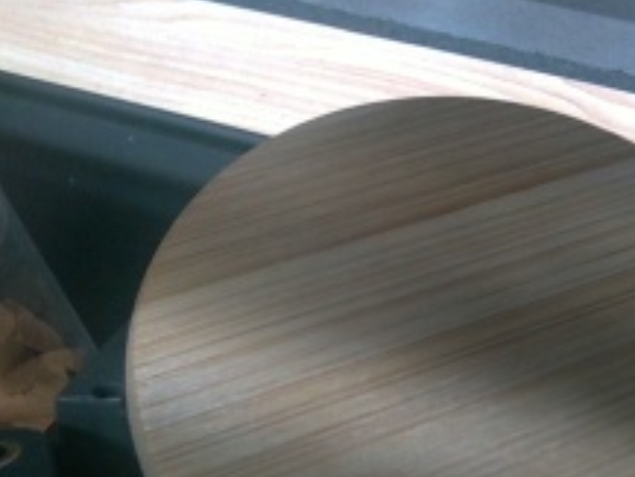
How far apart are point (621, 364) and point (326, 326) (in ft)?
0.107

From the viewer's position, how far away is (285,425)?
0.063m

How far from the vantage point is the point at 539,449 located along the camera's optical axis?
0.198ft

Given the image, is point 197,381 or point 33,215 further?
point 33,215

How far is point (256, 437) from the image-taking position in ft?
0.206

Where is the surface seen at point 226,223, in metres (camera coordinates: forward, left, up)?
(0.080, 0.011, 0.002)

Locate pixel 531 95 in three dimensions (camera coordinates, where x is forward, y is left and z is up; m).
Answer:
(0.272, -0.093, 0.062)

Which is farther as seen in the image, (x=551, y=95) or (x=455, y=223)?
(x=551, y=95)

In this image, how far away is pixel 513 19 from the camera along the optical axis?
1.456 meters

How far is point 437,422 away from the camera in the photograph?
0.063 meters

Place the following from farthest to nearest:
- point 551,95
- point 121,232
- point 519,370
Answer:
point 551,95 → point 121,232 → point 519,370

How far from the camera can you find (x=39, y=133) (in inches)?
9.71

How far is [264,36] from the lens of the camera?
0.303 metres

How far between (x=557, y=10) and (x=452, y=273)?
1597mm

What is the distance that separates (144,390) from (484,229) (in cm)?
4.3

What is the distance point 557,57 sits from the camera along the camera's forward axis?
1.358 m

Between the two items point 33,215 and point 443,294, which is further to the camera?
point 33,215

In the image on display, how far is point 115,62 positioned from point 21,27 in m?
0.051

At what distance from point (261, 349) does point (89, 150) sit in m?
0.193

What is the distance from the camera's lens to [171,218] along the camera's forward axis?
219 millimetres

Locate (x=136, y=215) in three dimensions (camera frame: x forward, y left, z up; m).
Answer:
(0.220, 0.060, 0.007)

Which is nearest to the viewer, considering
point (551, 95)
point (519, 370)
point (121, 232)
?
point (519, 370)
